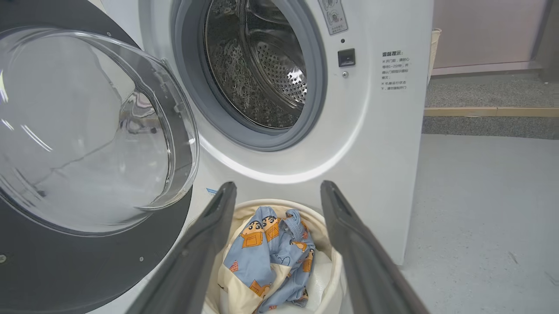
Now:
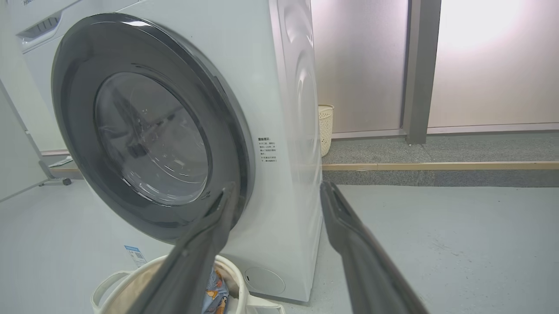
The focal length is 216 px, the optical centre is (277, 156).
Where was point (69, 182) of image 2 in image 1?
[155, 131]
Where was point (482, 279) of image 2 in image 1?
out of view
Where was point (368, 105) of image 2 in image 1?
[489, 27]
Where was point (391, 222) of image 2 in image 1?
[512, 184]
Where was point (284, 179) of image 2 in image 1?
[412, 116]
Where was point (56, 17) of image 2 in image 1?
out of view
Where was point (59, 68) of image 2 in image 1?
out of view
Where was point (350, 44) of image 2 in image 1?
out of view
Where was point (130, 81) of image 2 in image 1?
out of view
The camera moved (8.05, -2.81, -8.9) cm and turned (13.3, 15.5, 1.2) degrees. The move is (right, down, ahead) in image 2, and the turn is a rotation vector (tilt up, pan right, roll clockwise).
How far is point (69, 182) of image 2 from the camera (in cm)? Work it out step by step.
In image 1: (155, 131)
Lens distortion: too large to triangulate
Depth ≈ 173.0 cm
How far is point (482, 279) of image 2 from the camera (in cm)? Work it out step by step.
In image 1: out of view, so can't triangulate
Depth ≈ 57.1 cm
